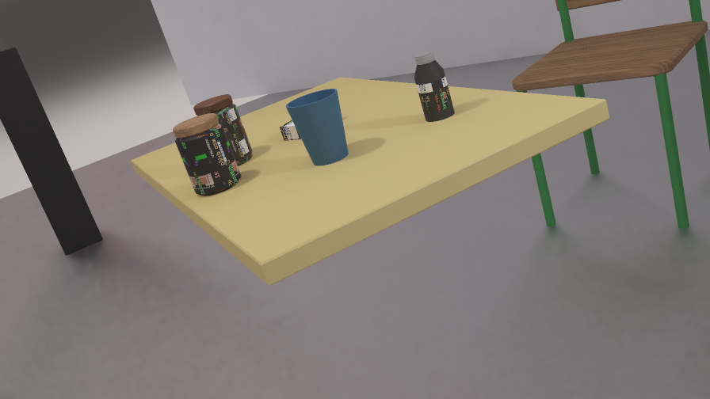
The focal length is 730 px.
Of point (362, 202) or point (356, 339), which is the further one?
point (356, 339)

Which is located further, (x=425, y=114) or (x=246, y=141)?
(x=246, y=141)

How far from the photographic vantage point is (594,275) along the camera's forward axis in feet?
6.127

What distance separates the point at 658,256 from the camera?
1861 millimetres

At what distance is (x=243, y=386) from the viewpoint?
187.0cm

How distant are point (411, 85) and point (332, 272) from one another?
1.047 m

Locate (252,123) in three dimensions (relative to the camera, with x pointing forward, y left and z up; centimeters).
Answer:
(154.2, 21.7, 16.0)

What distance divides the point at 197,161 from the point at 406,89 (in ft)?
1.593

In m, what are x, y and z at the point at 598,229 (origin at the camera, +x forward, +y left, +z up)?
(2.090, -0.698, -0.085)

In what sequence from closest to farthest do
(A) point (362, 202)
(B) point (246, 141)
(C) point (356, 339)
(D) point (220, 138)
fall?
(A) point (362, 202) < (D) point (220, 138) < (B) point (246, 141) < (C) point (356, 339)

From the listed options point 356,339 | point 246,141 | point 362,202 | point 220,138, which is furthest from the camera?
point 356,339

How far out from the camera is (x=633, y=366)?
1496 millimetres

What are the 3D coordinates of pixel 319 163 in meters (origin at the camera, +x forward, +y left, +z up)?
(1.099, 0.053, 0.054)

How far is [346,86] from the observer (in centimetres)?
161.3

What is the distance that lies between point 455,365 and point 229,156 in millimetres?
834

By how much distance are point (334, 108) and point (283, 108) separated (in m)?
0.549

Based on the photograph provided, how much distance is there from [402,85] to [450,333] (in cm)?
68.1

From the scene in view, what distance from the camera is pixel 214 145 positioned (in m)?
1.102

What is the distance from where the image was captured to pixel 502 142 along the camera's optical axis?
951mm

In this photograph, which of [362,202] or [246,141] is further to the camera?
[246,141]

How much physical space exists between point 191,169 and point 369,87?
53.8cm

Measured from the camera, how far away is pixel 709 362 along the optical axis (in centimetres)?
144.0

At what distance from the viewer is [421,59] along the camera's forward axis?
111.5 centimetres
